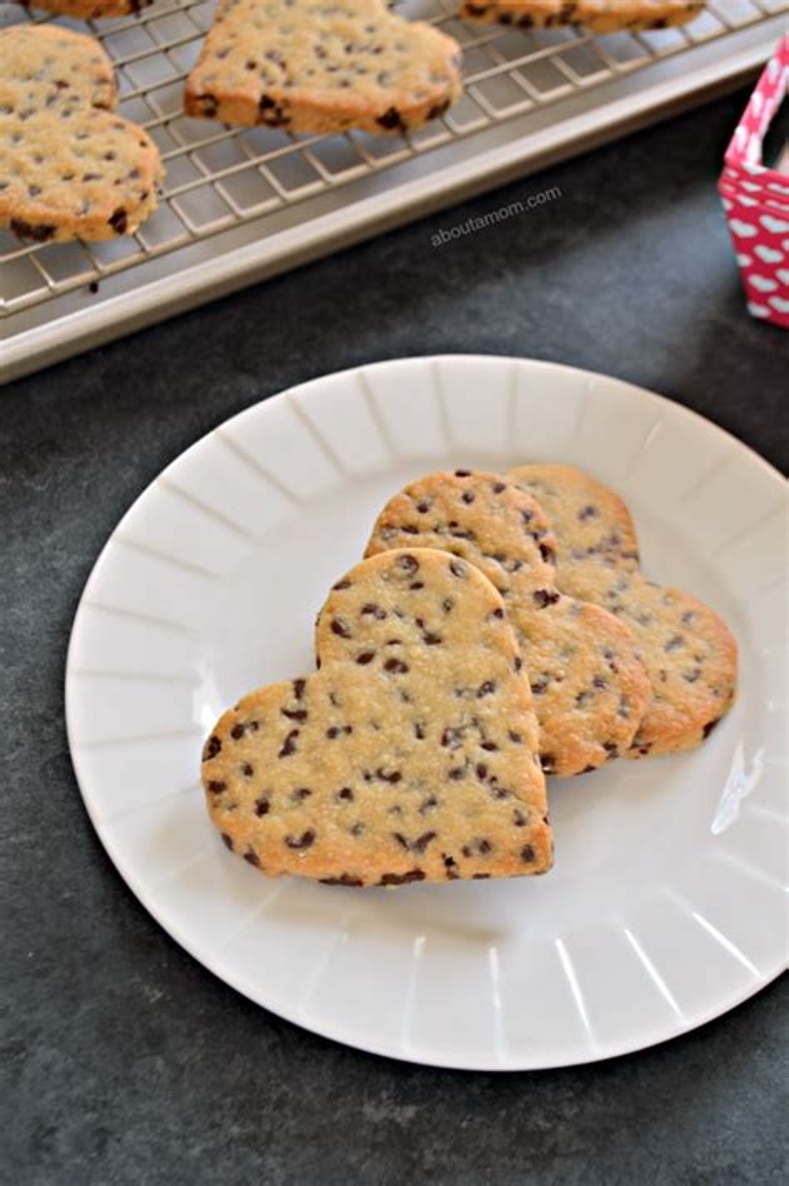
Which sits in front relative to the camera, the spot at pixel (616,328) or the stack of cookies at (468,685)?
the stack of cookies at (468,685)
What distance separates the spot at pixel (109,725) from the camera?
around 54.4cm
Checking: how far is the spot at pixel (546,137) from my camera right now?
around 64.4cm
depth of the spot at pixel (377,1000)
around 51.3cm
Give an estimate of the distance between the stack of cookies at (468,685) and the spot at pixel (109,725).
around 9.4cm
